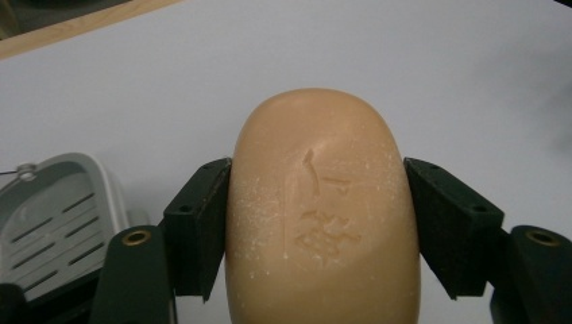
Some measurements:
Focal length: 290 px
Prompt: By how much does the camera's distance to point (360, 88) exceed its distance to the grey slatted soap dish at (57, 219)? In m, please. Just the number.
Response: 0.11

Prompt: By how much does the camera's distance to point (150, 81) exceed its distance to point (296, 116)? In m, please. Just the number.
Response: 0.19

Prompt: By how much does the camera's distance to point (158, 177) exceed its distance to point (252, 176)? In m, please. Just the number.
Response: 0.14

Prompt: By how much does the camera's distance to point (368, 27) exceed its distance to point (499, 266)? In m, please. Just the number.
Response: 0.26

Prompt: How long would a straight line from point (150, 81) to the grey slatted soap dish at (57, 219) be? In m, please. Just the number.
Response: 0.16

